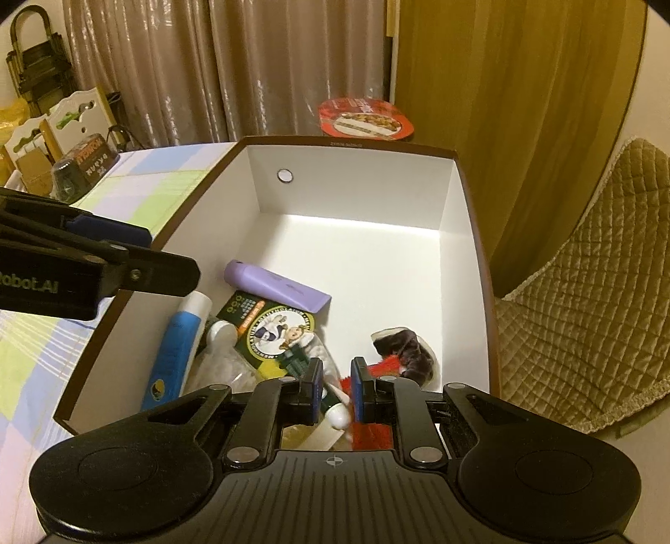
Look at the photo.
Along the viewing direction, how far away is point (x=302, y=190)? A rough figure will do.
Close to 0.37 m.
depth check: the quilted chair @ (x=595, y=310) vs the purple case @ (x=277, y=285), which is farther
My answer is the quilted chair.
Which of these is closer to the viewer: the red-lidded food tray @ (x=364, y=119) or point (x=163, y=86)?
The red-lidded food tray @ (x=364, y=119), by the look of it.
So how far away from us is the round-label packet @ (x=277, y=331) in this picture? A rough figure will do.
Estimated at 0.28 m.
Depth to the bread package @ (x=82, y=168), please. A rough figure will do.
Somewhere near 0.48 m.
For the blue-and-white tube @ (x=176, y=347) and point (x=134, y=262), which is farther from the camera?
The more distant is the blue-and-white tube @ (x=176, y=347).
